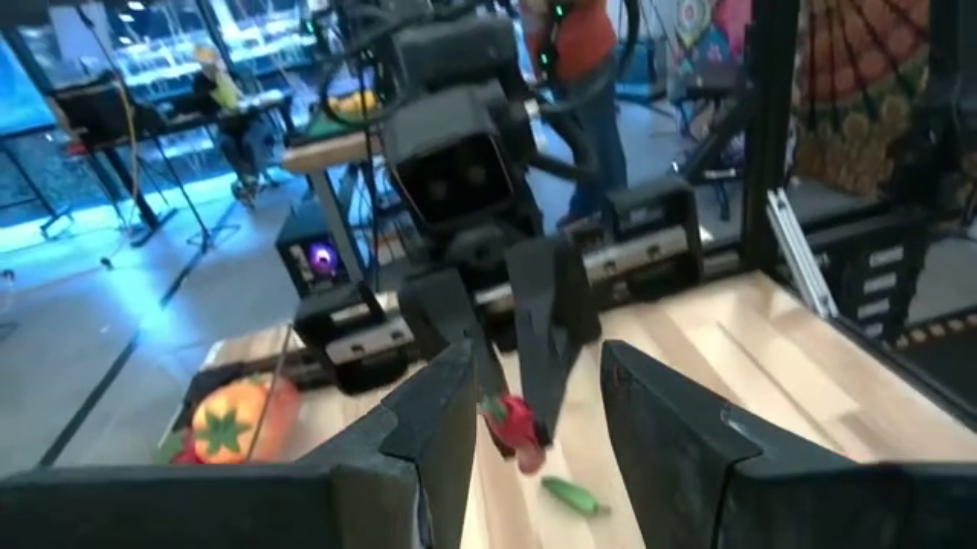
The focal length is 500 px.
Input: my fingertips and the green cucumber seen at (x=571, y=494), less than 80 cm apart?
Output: yes
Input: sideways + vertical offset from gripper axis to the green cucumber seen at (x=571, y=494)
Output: right: 5.3 cm; down: 24.9 cm
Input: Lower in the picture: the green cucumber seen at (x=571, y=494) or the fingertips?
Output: the green cucumber seen at (x=571, y=494)
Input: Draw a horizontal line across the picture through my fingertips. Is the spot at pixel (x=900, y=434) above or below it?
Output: below
